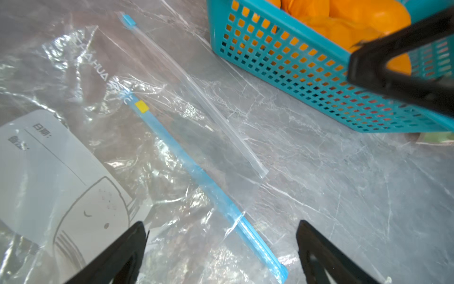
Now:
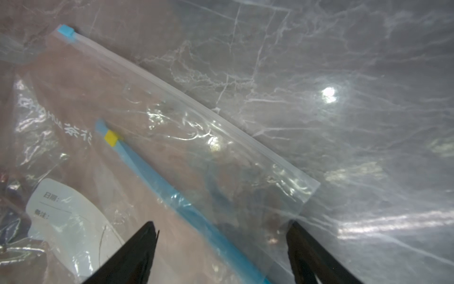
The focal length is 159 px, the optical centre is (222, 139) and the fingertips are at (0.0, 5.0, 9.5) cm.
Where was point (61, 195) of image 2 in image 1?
[56, 134]
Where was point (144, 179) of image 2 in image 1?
[163, 144]
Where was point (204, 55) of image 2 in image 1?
[226, 93]
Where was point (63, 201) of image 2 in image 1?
[56, 141]
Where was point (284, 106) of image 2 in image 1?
[257, 131]
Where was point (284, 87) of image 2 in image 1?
[258, 123]
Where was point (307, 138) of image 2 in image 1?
[264, 147]
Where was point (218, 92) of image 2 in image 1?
[229, 113]
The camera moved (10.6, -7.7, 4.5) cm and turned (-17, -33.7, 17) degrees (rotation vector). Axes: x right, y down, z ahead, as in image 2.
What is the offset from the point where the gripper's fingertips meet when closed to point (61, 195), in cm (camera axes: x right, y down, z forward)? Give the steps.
Same point in image 1: (56, 134)
Lens distortion: small
Without the rotation = (56, 134) rotated by (17, 33.7, -17) degrees = (183, 118)
Parallax in x = 183 − 61 = 122 px
Pixels from centre = 183 − 222 = -39 px
Depth = (focal length × move right − pixels from centre × move ahead) / parallax = (159 × 10.6 − (-39) × 4.5) / 122 = (1685.4 − (-175.5)) / 122 = 1860.9 / 122 = 15.3 cm
Right of the camera ≈ -15.4 cm
Down from the camera ≈ 5.1 cm
Offset = (right, down, depth) − fingertips = (-15.4, 5.1, 15.3) − (0.0, 5.0, 9.5) = (-15.4, 0.1, 5.8) cm
Between the fingers? no
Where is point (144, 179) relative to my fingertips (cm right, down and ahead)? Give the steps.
Same point in image 1: (163, 144)
Lens distortion: small
Without the rotation = (163, 144) rotated by (17, 33.7, -17) degrees = (255, 99)
Parallax in x = 255 − 144 = 111 px
Pixels from centre = 255 − 222 = 33 px
Depth = (focal length × move right − pixels from centre × move ahead) / parallax = (159 × 10.6 − 33 × 4.5) / 111 = (1685.4 − 148.5) / 111 = 1536.9 / 111 = 13.8 cm
Right of the camera ≈ -6.8 cm
Down from the camera ≈ 3.3 cm
Offset = (right, down, depth) − fingertips = (-6.8, 3.3, 13.8) − (0.0, 5.0, 9.5) = (-6.8, -1.7, 4.3) cm
Between the fingers? no
